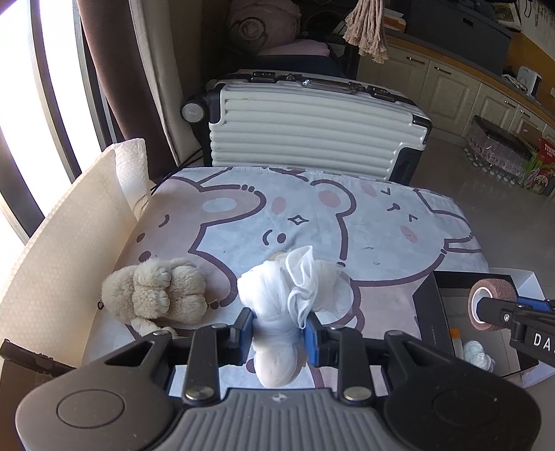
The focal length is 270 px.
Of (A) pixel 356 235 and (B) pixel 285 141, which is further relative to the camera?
(B) pixel 285 141

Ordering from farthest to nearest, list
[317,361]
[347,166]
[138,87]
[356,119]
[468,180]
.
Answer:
[468,180], [347,166], [356,119], [138,87], [317,361]

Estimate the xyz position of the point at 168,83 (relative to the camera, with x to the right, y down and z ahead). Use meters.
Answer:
(-0.201, -0.270, 0.418)

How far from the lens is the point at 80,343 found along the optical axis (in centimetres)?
29.3

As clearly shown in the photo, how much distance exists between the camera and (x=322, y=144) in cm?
53.7

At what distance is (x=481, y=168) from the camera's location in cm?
112.0

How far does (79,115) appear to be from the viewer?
1.279 feet

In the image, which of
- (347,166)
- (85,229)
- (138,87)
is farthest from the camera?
(347,166)

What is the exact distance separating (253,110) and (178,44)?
0.215 meters

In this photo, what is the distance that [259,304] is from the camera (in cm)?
13.1

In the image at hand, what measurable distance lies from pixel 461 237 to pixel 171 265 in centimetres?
55.7

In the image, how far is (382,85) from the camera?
45.15 inches

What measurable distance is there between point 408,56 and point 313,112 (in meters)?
0.986

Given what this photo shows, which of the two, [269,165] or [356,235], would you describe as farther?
[269,165]

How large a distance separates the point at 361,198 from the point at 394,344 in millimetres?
478

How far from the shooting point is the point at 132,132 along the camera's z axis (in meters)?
0.466

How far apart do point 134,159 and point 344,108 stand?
0.413 m

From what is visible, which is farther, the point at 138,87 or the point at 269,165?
the point at 269,165

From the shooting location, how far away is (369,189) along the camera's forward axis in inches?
21.57

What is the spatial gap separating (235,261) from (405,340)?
1.121ft

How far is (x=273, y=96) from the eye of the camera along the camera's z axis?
0.468 metres

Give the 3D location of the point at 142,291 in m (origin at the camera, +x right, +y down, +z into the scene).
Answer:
(-0.165, 0.078, 0.290)

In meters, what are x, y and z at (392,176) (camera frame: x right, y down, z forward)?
(0.267, -0.119, 0.577)
